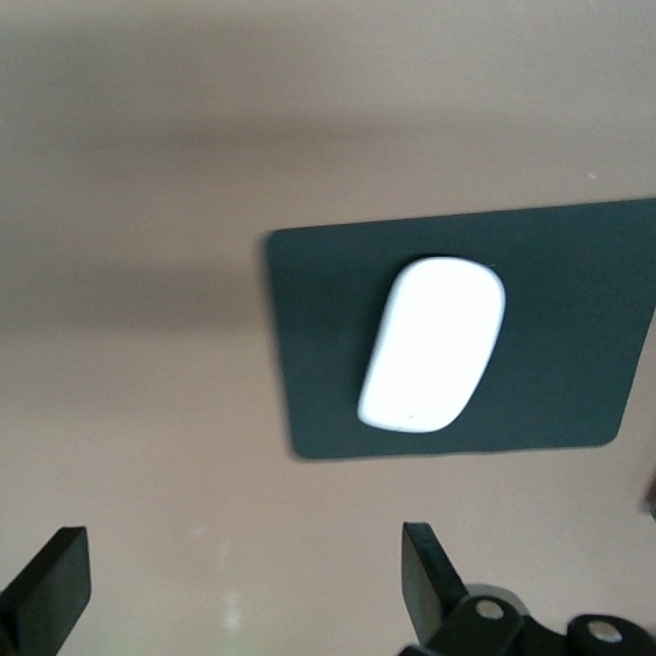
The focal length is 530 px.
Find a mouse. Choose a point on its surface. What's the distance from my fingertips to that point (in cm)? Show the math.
Where the fingertips would meet: at (248, 534), depth ≈ 16.4 cm
Mouse: at (446, 301), depth ≈ 27.4 cm
Ahead = object depth − fingertip depth = 27.4 − 16.4 = 11.0 cm
Right of the fingertips ≈ 9.5 cm
Down from the fingertips ≈ -7.9 cm
Distance = √(ahead² + right² + down²) = √(11.0² + 9.5² + (-7.9)²) = 16.5 cm
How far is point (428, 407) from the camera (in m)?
0.31
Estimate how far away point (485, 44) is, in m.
0.23
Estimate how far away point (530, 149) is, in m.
0.25
